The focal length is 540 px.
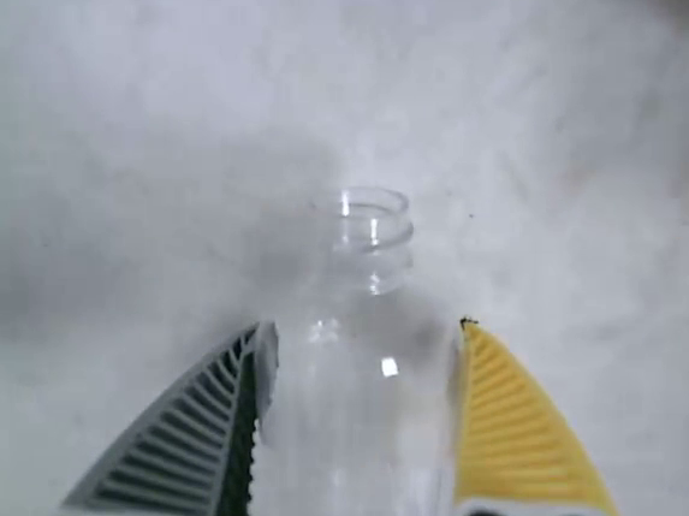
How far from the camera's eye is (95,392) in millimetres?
140

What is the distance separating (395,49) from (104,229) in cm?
7.6

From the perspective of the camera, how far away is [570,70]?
0.113 m

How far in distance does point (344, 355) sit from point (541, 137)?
69mm

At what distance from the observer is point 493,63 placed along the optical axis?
0.364ft

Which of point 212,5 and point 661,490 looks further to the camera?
point 661,490

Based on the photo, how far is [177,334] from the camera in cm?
13.4

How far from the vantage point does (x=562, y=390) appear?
0.459 ft

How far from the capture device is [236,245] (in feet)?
0.413

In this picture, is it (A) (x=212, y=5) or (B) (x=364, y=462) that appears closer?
(A) (x=212, y=5)

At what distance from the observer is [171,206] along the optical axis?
122mm

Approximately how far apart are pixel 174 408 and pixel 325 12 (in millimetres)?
80

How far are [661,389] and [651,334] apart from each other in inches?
0.64

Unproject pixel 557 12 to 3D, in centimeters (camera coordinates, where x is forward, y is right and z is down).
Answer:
(10.9, 4.2, -4.9)

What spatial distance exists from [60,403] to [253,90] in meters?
0.096

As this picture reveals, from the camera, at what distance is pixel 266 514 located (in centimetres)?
15.6

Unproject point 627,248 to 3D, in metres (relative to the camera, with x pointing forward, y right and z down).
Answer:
(0.127, 0.066, -0.002)

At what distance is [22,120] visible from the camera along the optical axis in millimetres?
115

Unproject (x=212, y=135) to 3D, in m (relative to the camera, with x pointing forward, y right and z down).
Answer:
(0.116, -0.028, -0.026)

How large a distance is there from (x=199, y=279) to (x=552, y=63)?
91mm
